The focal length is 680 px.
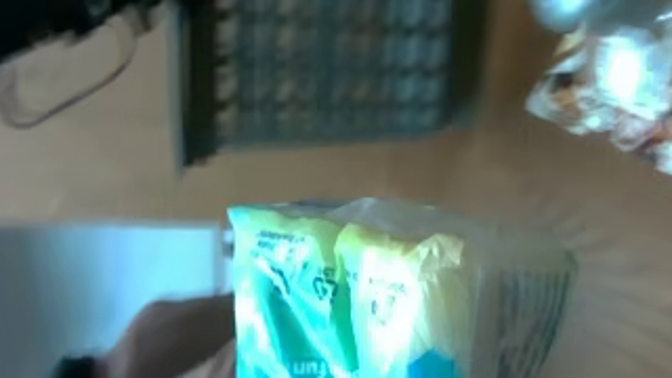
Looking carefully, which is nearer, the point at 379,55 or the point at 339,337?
the point at 339,337

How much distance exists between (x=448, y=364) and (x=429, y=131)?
1.933ft

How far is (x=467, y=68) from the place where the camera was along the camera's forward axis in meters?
0.657

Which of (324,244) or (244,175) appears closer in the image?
(324,244)

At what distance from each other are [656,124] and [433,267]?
11.67 inches

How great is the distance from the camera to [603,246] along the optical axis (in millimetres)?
425

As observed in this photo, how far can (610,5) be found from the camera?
156mm

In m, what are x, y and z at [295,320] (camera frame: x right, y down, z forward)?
(-0.006, 0.020, 0.106)

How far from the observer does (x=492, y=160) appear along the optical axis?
2.023 feet

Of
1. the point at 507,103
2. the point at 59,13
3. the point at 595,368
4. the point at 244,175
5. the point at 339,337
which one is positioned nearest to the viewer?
the point at 339,337

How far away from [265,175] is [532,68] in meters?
0.534

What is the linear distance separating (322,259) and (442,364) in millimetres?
27

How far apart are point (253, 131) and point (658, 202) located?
14.29 inches

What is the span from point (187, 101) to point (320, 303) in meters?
0.511

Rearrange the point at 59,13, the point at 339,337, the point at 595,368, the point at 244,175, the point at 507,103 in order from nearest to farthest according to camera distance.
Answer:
the point at 339,337 < the point at 59,13 < the point at 595,368 < the point at 507,103 < the point at 244,175

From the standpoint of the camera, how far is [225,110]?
60.6cm

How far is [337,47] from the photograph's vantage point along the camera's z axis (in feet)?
2.010

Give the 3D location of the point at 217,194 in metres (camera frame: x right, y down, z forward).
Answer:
(-0.160, 0.009, 0.997)

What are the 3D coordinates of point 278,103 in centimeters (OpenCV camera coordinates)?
(-4.7, -7.3, 61.8)

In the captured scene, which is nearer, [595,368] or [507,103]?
[595,368]

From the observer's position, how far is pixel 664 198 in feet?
1.186

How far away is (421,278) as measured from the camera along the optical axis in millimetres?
85

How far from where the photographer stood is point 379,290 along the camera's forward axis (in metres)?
0.091
